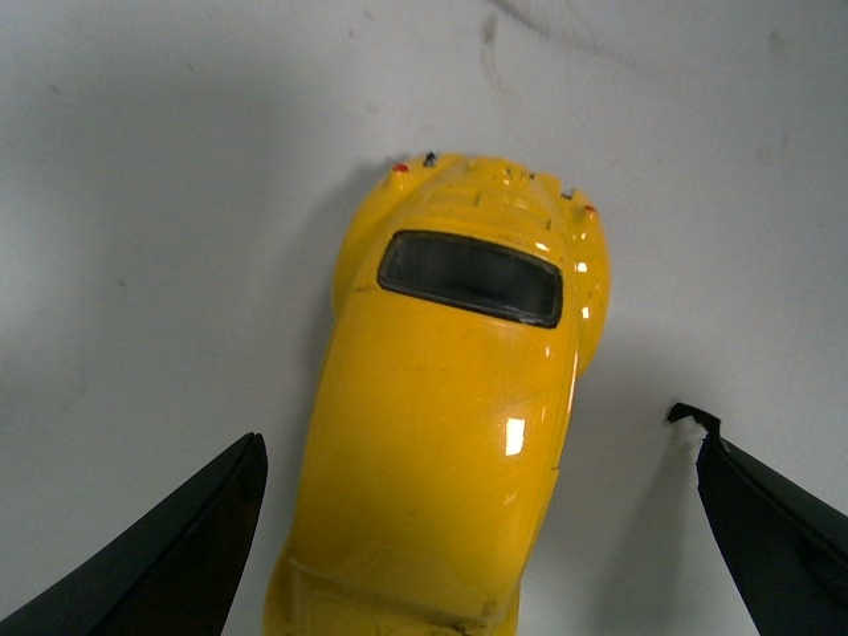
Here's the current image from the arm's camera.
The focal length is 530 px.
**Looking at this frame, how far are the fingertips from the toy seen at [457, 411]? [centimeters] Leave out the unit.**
3.2

